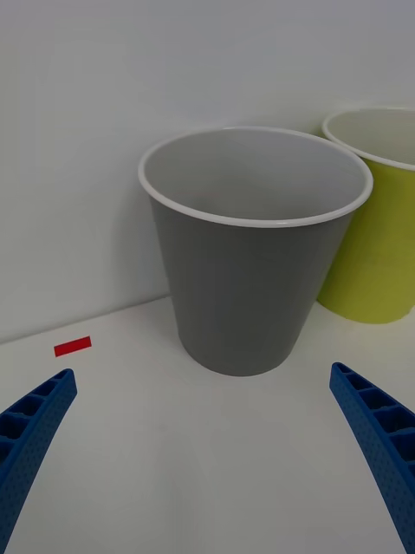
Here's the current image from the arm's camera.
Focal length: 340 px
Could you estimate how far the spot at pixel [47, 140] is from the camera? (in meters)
Around 0.328 meters.

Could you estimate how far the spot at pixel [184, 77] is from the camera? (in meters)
Around 0.343 meters.

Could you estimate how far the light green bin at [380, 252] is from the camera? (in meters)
Around 0.383 meters.

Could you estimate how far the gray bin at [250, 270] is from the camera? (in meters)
Around 0.278 meters.

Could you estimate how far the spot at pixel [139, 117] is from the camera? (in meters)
Around 0.348 meters.

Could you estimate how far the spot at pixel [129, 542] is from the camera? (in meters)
Around 0.282 meters.

